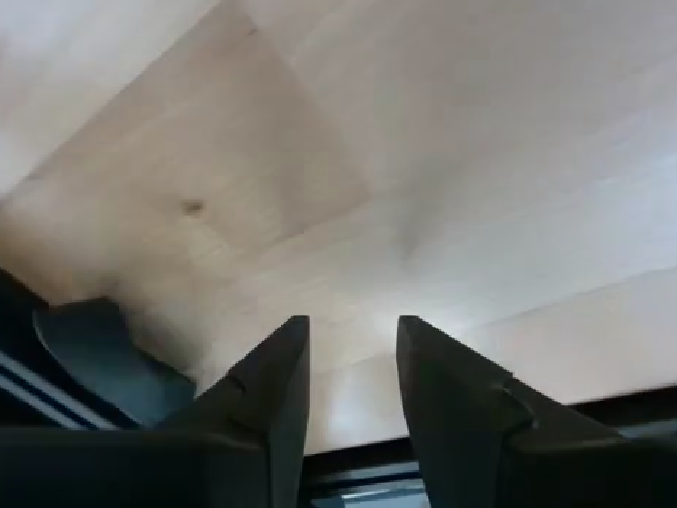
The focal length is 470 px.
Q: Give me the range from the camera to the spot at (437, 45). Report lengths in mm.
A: approximately 86 millimeters
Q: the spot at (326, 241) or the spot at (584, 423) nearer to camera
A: the spot at (584, 423)
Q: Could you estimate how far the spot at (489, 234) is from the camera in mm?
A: approximately 112 millimeters
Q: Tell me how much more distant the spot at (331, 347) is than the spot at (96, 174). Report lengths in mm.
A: approximately 36 millimeters
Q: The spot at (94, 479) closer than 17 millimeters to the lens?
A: no
